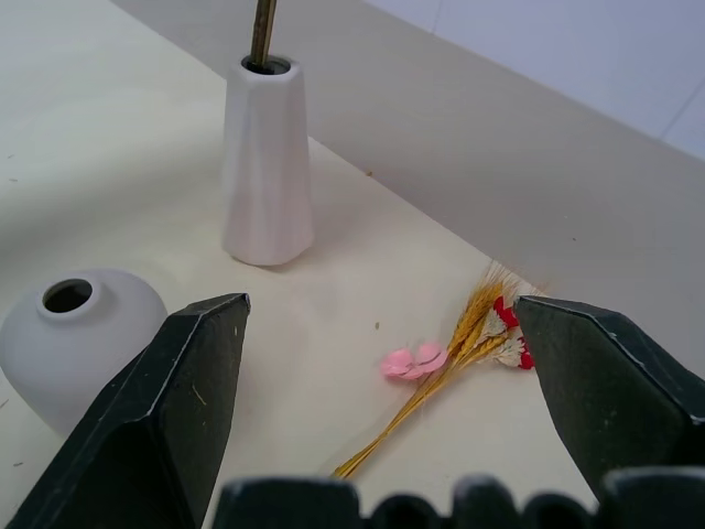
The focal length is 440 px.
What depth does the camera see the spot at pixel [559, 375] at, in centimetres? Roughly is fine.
8cm

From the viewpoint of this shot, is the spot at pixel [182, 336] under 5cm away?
no

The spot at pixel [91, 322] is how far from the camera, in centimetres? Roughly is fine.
18cm

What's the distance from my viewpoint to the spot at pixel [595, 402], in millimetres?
73mm

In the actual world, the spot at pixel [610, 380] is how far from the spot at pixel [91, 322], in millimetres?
183mm

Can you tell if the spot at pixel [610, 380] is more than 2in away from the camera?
yes

